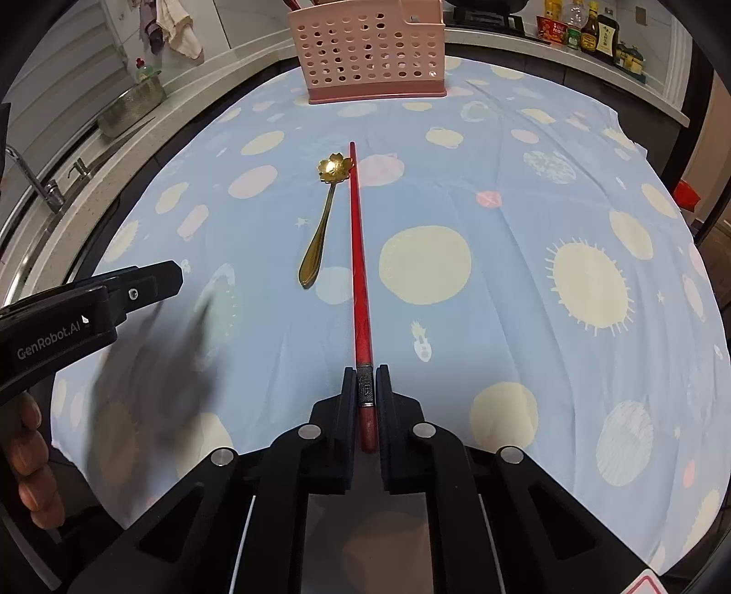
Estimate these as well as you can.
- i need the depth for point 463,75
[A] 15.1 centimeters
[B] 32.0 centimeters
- [B] 32.0 centimeters
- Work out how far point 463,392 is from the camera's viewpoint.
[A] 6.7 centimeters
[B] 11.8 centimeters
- [B] 11.8 centimeters
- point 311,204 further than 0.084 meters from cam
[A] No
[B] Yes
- [B] Yes
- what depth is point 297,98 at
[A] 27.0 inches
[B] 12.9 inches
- [B] 12.9 inches
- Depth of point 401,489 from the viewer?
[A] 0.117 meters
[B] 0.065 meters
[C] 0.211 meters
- [B] 0.065 meters
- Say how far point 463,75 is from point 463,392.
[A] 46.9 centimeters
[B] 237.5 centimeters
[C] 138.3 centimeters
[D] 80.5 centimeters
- [A] 46.9 centimeters
